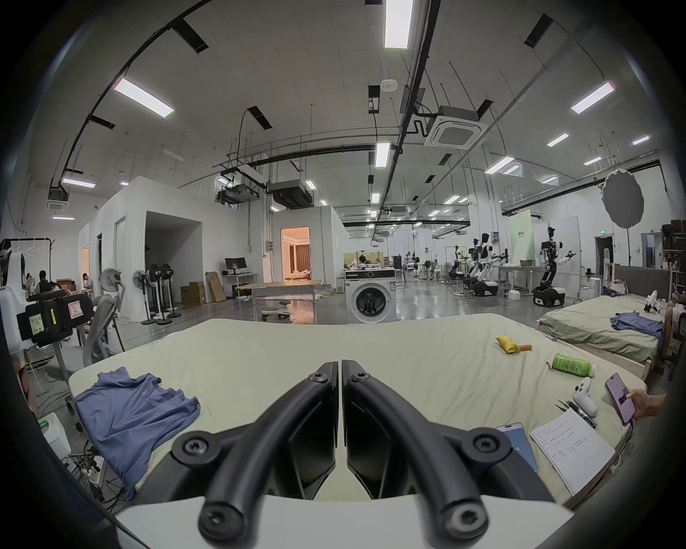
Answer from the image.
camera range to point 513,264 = 4.093 meters
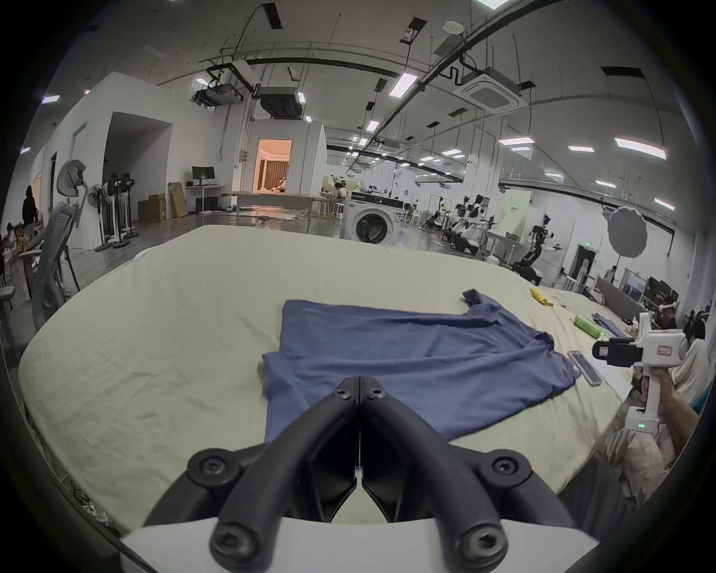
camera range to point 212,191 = 4.790 meters
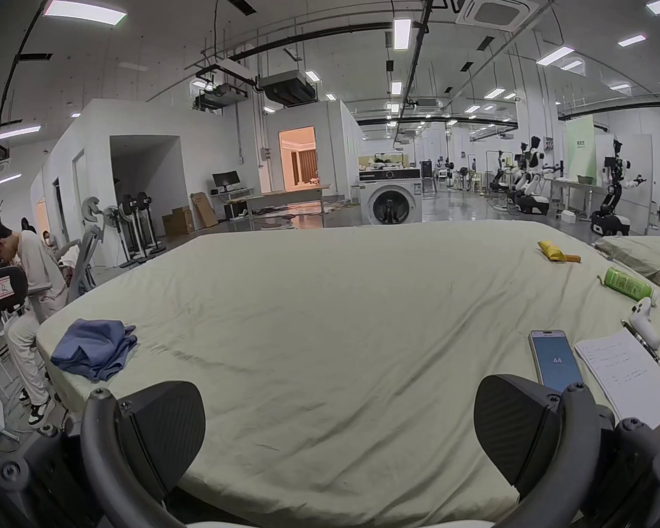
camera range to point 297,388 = 0.324 meters
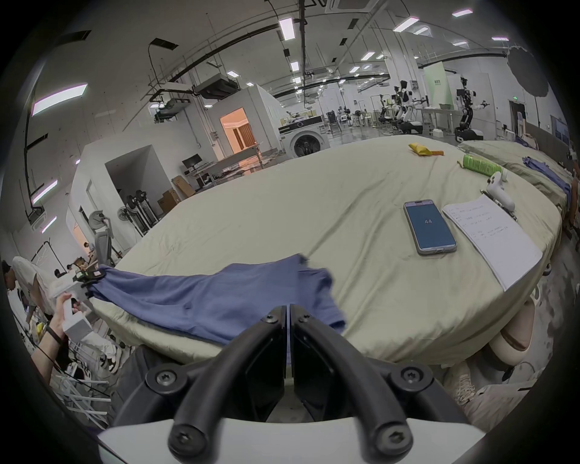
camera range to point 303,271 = 0.275 meters
